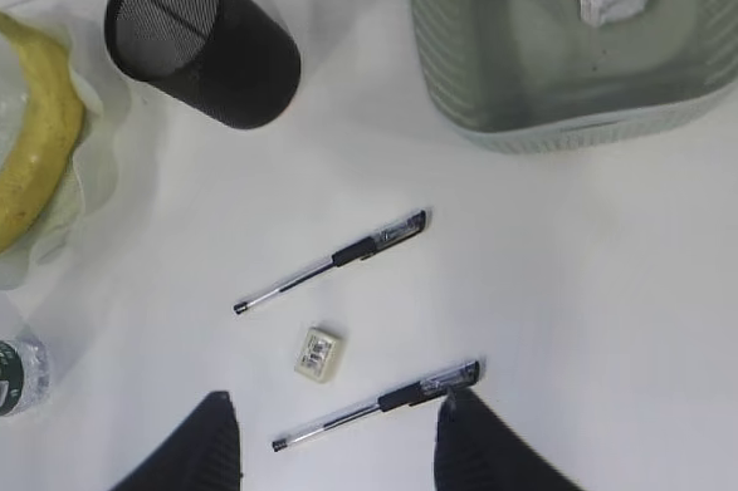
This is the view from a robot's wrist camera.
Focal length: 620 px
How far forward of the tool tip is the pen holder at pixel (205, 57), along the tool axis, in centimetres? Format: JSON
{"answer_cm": 27.0}

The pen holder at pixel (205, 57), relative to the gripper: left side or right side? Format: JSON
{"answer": "left"}

